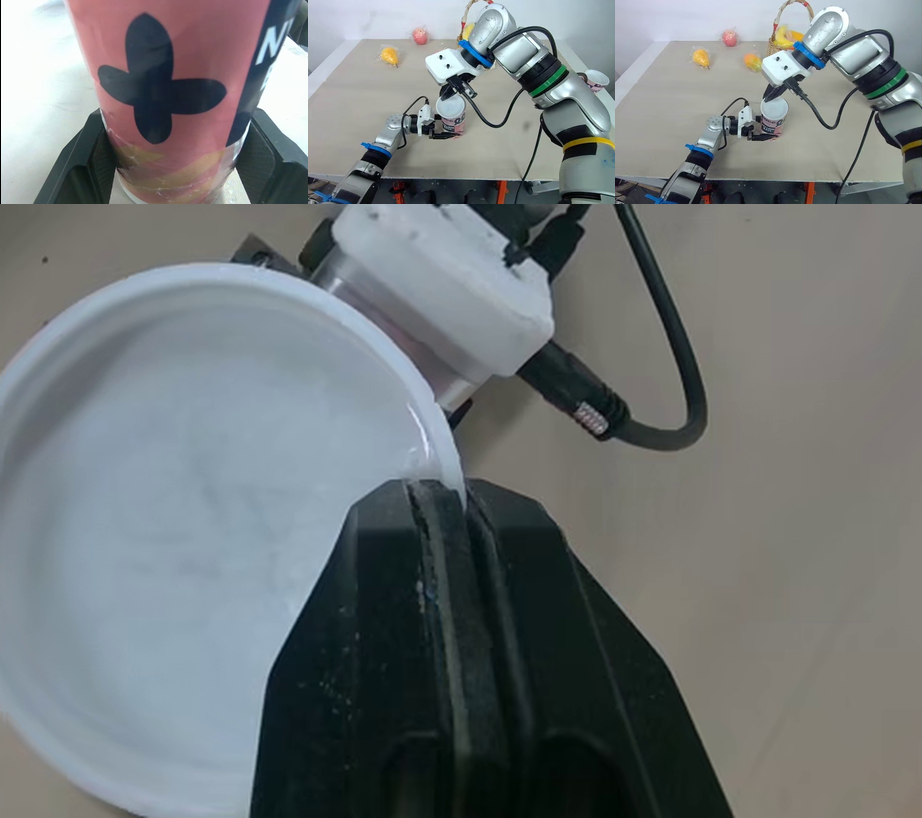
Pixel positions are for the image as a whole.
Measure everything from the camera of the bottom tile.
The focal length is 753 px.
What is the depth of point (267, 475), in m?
0.106
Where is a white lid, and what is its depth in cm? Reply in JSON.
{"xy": [185, 608], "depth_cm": 10.2}
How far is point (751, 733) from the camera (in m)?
0.306
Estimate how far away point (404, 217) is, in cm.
13.3
